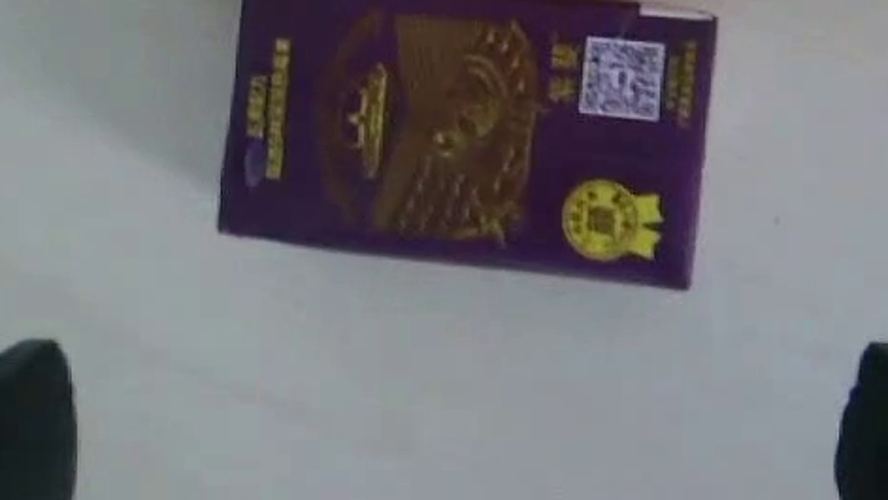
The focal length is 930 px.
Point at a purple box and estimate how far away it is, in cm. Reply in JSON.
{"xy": [419, 121], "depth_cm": 16.2}
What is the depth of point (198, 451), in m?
0.200
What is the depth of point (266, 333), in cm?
19.9
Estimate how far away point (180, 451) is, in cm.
20.0
